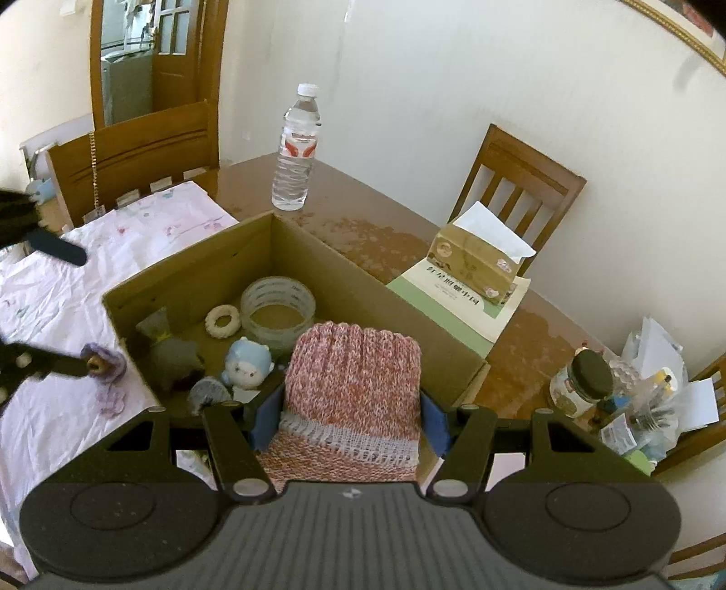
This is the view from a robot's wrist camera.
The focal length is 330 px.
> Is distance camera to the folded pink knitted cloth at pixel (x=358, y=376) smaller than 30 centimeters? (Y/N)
Y
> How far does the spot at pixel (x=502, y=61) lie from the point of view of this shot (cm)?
Roughly 83.2 centimeters from the viewpoint.
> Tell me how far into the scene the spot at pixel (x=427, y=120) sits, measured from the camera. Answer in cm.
Approximately 113.2 centimeters.
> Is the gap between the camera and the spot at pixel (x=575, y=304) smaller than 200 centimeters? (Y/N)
Y
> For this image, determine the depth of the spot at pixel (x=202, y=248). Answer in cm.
Depth: 31.3 centimeters.
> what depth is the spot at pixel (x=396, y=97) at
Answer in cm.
Close to 115.2 centimeters.
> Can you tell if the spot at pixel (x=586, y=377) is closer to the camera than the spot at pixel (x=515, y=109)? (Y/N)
Y
